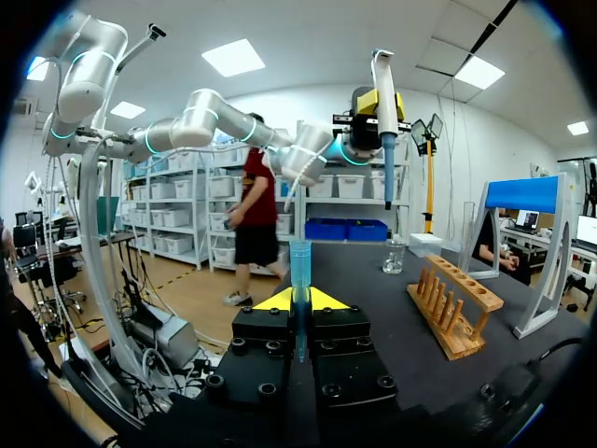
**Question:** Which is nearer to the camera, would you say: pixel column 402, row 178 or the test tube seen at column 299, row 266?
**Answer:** test tube seen at column 299, row 266

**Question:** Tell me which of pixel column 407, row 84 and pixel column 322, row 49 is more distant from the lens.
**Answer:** pixel column 407, row 84

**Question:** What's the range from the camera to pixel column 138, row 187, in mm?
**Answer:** 2597

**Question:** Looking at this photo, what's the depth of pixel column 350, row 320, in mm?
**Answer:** 76

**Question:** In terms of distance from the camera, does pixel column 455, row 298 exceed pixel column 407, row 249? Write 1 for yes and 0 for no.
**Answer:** 0

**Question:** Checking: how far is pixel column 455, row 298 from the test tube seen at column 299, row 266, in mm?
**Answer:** 423

